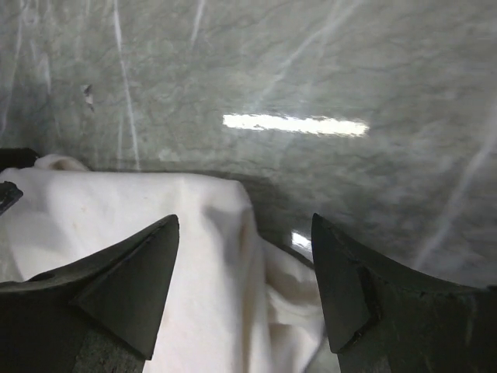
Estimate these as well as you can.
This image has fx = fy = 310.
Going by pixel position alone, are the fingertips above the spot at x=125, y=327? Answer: Yes.
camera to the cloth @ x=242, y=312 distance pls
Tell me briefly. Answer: Looks like 6.1 inches.
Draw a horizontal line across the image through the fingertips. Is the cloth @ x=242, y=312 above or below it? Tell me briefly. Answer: The cloth @ x=242, y=312 appears below the fingertips in the image.
